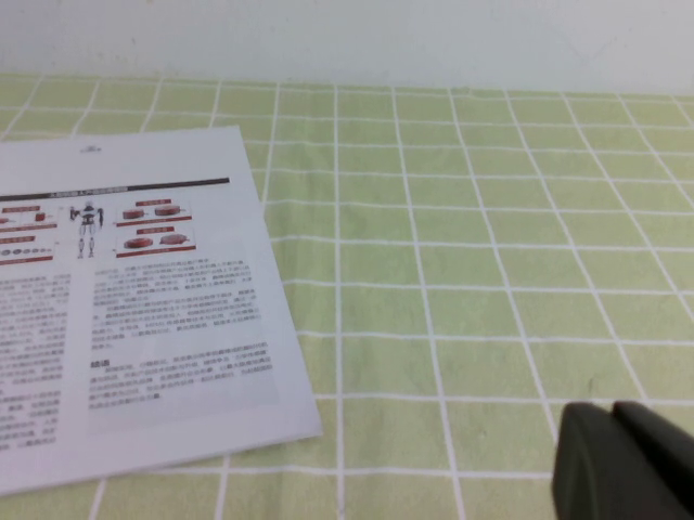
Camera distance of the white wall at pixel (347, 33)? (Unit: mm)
I'd estimate 529 mm.
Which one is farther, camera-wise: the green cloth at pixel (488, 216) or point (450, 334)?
That's the green cloth at pixel (488, 216).
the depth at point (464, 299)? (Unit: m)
0.360 m.
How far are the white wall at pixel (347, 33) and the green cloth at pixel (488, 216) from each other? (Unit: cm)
They're about 20.9 cm apart.
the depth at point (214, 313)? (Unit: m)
0.340 m, roughly.
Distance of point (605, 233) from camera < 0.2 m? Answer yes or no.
no
